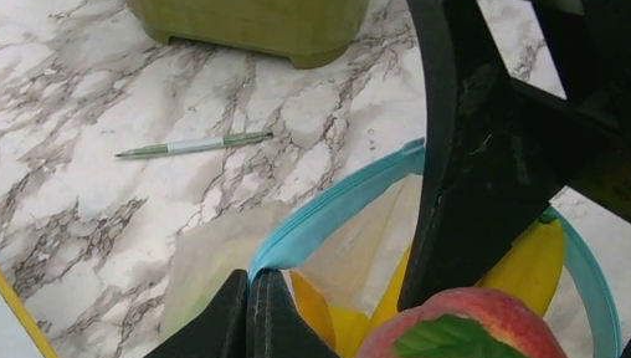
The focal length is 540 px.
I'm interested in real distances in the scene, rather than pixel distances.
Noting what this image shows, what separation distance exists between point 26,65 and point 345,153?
0.326 meters

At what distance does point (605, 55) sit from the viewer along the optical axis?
0.132m

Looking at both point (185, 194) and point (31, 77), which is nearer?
point (185, 194)

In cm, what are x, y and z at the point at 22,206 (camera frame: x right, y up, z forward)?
(-24.2, -2.3, 42.7)

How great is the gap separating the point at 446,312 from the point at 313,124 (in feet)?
1.142

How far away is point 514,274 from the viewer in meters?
0.223

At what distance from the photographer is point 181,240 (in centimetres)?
42.0

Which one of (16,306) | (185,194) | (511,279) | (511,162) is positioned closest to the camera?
(511,162)

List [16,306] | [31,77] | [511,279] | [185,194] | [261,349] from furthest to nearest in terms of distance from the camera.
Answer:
[31,77] > [185,194] > [16,306] > [511,279] > [261,349]

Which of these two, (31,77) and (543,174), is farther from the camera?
(31,77)

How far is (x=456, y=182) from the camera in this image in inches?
7.21

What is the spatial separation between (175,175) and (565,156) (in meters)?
0.335

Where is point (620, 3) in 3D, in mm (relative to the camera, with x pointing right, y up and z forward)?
(62, 36, 116)

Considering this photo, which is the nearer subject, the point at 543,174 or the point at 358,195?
the point at 358,195

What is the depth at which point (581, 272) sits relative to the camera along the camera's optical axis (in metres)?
0.236

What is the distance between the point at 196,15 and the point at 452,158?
0.382 meters

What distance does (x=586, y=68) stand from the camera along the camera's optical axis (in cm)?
16.4

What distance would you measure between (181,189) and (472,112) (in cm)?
31.9

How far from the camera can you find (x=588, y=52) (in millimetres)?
161

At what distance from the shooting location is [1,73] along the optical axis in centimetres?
50.9

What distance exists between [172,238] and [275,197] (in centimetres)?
9.1

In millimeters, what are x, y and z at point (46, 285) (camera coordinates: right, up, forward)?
(-205, -81, 390)

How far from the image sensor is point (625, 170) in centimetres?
16.5
